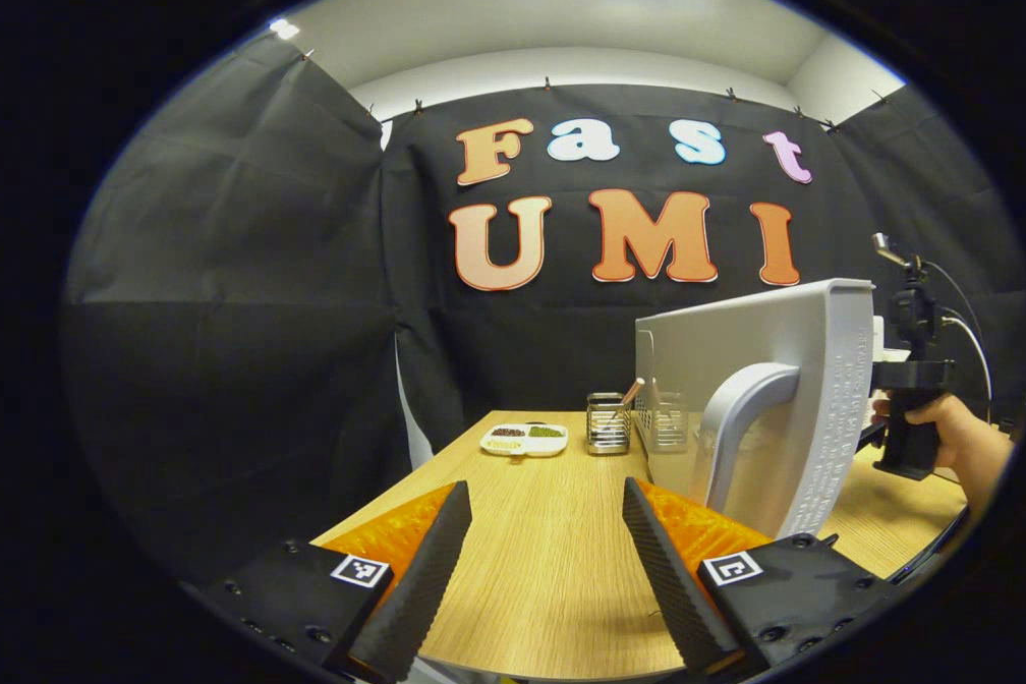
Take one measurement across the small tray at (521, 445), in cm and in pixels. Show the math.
Physical size ~ 16.4 cm
Edge pixels: (481, 439), (567, 441)
Size in the image = sqrt((567 - 481)**2 + (441 - 439)**2) = 86 px
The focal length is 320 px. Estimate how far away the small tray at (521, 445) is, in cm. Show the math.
Depth = focal length * physical size / size in the image = 320 * 16.4 / 86 = 61.0 cm
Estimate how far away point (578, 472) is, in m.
0.47
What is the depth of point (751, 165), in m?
0.76
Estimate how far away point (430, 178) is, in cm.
93.9
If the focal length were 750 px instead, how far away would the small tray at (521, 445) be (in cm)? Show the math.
Depth = focal length * physical size / size in the image = 750 * 16.4 / 86 = 143.0 cm
